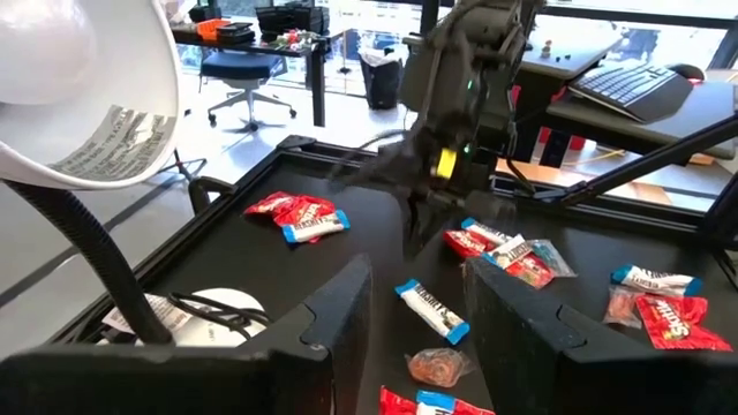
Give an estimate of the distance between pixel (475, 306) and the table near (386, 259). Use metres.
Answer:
0.416 meters
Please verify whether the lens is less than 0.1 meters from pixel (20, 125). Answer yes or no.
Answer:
No
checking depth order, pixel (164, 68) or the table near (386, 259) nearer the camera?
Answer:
Pixel (164, 68)
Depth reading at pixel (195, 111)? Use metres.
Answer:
2.992 meters
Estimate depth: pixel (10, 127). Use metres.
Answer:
0.170 meters
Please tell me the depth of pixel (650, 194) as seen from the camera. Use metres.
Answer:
0.660 meters
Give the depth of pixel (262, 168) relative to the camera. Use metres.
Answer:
0.657 meters
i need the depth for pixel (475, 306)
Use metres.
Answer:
0.090 meters
